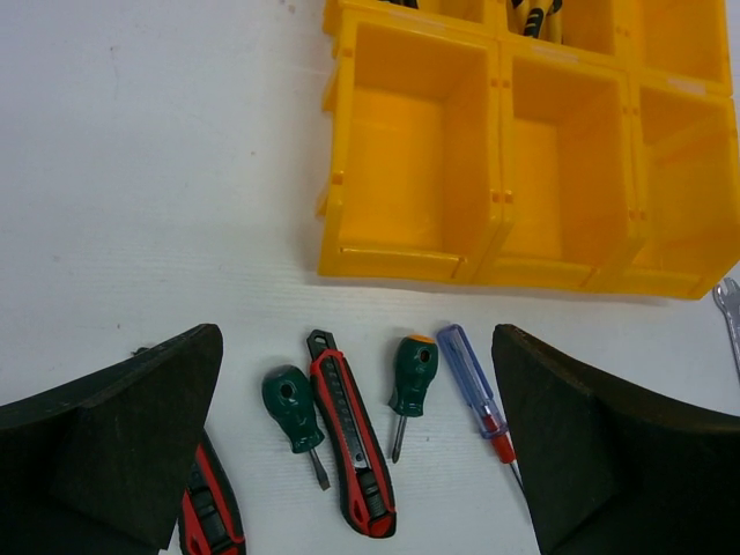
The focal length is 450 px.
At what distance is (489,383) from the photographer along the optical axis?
0.380m

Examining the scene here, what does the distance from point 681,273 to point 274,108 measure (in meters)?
0.378

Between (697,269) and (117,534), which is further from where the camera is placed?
(697,269)

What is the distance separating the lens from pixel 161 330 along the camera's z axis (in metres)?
0.313

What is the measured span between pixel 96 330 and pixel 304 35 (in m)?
0.278

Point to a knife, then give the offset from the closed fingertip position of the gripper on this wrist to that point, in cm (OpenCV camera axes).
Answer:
(353, 435), offset (-0.9, 9.3, 17.6)

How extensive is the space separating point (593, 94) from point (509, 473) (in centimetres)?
32.5

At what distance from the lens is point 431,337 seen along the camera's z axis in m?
0.370

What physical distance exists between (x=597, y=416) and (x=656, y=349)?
0.427m

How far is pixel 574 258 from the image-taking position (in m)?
0.395

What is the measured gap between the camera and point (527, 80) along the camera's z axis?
359 millimetres

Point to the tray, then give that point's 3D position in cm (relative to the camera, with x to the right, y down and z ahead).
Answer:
[406,265], at (2.4, -1.3, 33.0)

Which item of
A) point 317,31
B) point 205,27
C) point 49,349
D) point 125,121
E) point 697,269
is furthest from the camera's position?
point 697,269

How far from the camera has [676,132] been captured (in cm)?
43.2

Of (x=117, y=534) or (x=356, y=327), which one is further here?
(x=356, y=327)

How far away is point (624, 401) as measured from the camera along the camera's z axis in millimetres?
81

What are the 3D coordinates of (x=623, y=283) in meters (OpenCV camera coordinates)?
(0.216, 0.000, 0.387)

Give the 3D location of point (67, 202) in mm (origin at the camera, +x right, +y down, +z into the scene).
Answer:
(-209, -55, 306)

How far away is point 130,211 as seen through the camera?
0.317m
